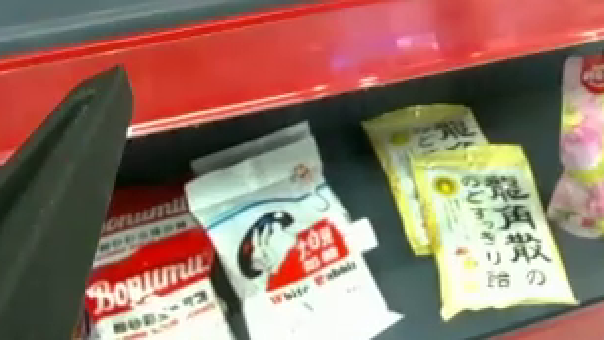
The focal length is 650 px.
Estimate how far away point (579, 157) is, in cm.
62.2
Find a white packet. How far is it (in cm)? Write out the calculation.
Position in the image: (265, 206)
Edge pixels: (233, 288), (350, 231)
Apparent span = sqrt((350 - 233)^2 + (288 - 231)^2) = 130 px
Physical span ≈ 12.4 cm
Distance = focal length * physical span / apparent span = 650 * 12.4 / 130 = 62.0 cm
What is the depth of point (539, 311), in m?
0.623
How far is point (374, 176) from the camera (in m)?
0.731
